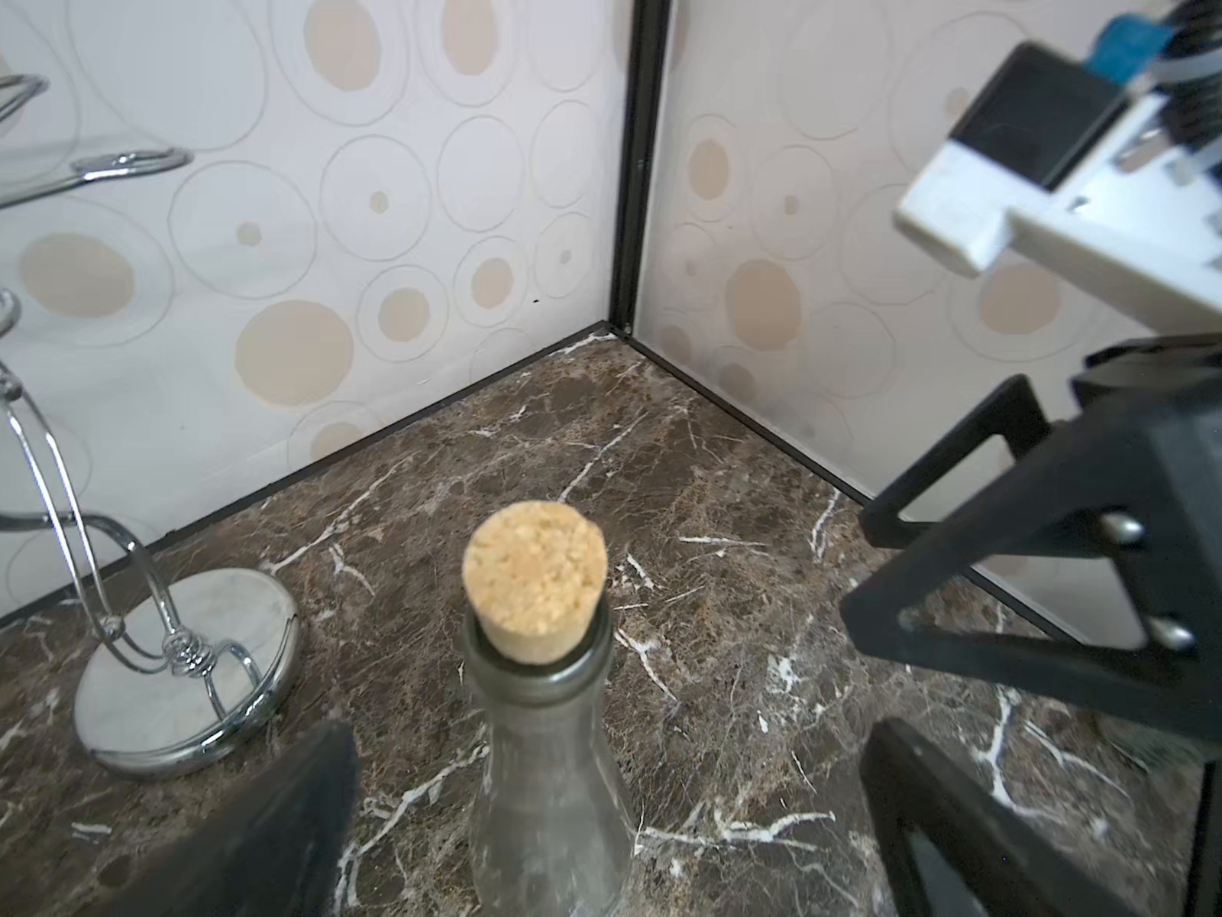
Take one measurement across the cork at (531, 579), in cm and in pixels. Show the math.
Actual size ≈ 2.2 cm
Endpoints: (464, 553), (596, 604)
Apparent size = √((596 - 464)² + (604 - 553)²) = 142 px
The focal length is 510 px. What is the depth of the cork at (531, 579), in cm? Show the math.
Distance = focal length · actual size / apparent size = 510 · 2.2 / 142 = 7.9 cm
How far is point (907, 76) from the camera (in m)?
0.42
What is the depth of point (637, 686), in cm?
40.6
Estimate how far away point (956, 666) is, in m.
0.13
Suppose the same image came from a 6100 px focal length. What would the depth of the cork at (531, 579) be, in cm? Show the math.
Distance = focal length · actual size / apparent size = 6100 · 2.2 / 142 = 94.5 cm
